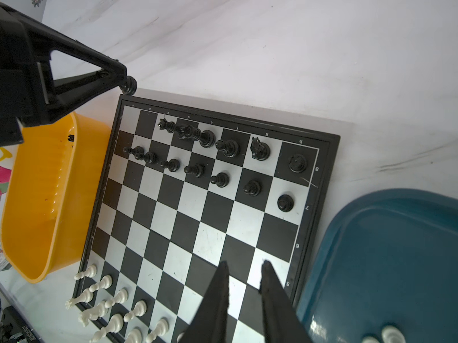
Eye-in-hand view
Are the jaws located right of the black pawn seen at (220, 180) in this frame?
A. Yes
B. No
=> A
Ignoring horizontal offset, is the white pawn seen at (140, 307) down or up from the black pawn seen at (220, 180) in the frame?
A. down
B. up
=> A
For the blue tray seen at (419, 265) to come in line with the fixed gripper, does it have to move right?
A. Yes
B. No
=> B
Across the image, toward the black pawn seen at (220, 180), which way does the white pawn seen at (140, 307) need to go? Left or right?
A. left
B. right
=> B
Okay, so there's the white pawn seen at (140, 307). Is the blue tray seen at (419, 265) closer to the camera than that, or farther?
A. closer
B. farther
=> A
